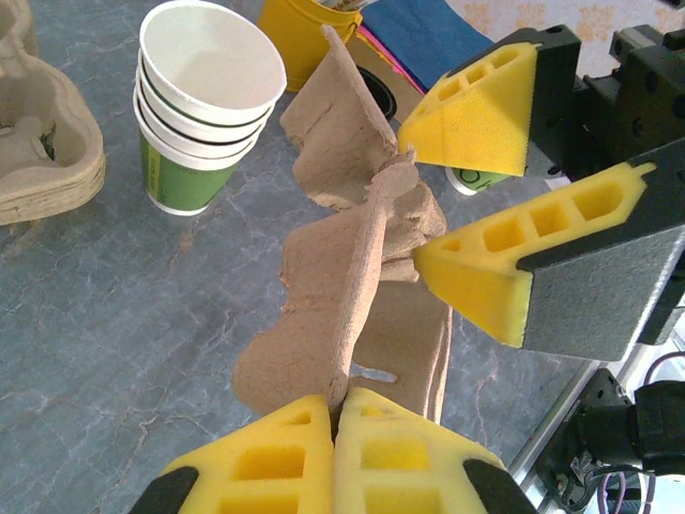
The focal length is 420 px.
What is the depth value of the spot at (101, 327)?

319 mm

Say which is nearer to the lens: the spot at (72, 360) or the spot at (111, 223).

The spot at (72, 360)

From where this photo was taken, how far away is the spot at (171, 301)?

349 mm

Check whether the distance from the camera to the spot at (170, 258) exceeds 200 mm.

Yep

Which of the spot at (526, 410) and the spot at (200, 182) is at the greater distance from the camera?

The spot at (526, 410)

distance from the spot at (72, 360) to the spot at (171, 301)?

81 mm

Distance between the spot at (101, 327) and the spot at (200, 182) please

134 mm

